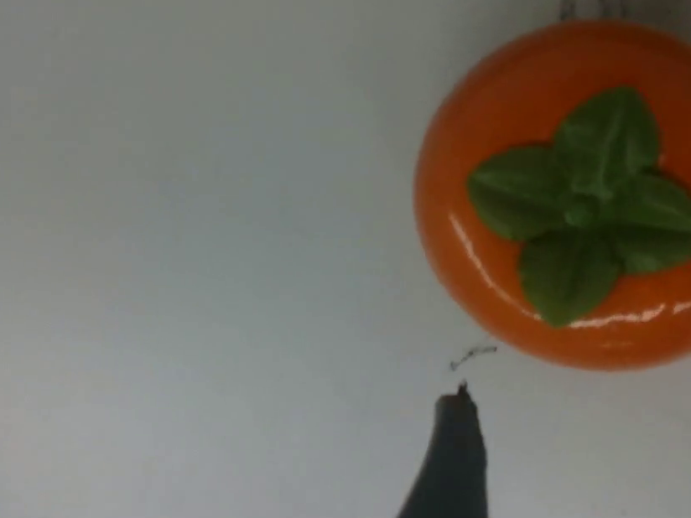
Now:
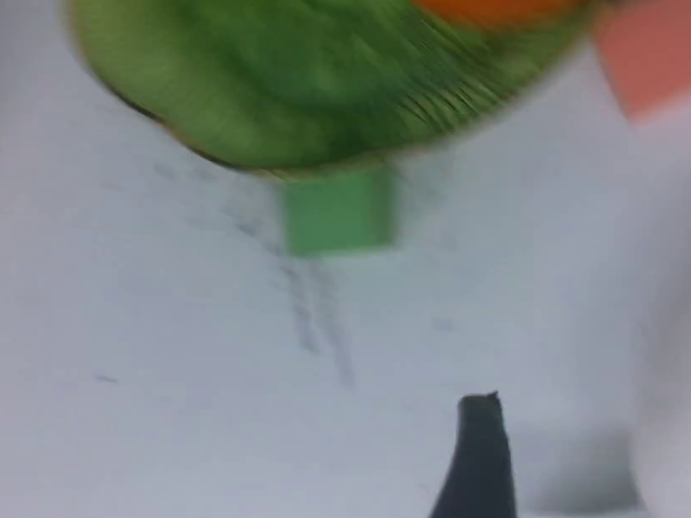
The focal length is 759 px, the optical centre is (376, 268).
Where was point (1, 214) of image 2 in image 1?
out of view
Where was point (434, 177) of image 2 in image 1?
out of view
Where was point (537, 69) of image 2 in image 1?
out of view
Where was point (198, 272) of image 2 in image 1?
out of view
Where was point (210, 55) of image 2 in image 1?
out of view
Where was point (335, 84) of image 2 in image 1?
out of view
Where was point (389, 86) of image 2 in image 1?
out of view
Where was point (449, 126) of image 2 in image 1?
out of view
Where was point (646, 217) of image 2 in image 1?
out of view
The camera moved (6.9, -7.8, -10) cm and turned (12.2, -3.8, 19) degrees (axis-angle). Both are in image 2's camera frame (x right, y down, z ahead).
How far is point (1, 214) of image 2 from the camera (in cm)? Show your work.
Match in image 1: out of view, so can't triangulate
Depth by eye ≈ 38.1 cm
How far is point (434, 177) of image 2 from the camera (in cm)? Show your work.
Match in image 1: out of view, so can't triangulate
Depth by eye ≈ 31.1 cm
